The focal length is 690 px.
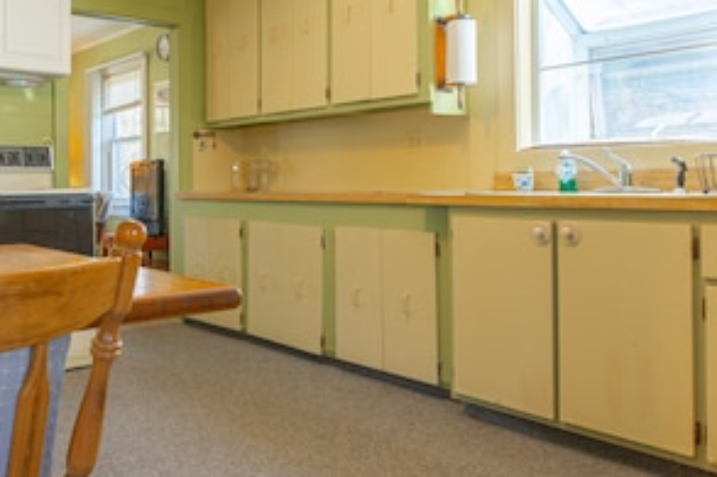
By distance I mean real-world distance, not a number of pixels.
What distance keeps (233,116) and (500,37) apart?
1932 millimetres

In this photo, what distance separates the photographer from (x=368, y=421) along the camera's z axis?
2771 millimetres

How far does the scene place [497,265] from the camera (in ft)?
8.78

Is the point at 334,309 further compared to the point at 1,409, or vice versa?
the point at 334,309

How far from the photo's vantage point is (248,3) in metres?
4.40

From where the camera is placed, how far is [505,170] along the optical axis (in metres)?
3.44

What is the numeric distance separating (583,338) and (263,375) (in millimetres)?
1558

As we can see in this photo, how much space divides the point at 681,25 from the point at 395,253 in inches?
58.7

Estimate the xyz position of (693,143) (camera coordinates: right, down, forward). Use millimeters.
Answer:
(1266, -381, 2839)

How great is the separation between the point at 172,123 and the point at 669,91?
10.3 feet

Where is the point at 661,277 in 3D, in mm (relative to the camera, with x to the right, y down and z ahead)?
(907, 108, 2273)

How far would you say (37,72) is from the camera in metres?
3.70

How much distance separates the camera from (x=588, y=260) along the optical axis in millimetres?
2429

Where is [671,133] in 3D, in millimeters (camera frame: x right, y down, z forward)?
(1238, -437, 2957)

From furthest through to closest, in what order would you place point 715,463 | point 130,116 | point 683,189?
point 130,116 → point 683,189 → point 715,463

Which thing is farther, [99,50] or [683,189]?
[99,50]

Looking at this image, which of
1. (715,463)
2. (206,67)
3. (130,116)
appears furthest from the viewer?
(130,116)

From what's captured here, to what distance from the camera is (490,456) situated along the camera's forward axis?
2.47m

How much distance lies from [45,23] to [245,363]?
2200 mm

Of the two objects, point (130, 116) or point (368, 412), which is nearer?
point (368, 412)

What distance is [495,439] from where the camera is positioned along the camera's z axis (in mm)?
2638

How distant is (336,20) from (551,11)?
115cm

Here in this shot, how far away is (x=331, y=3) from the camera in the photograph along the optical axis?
386 cm
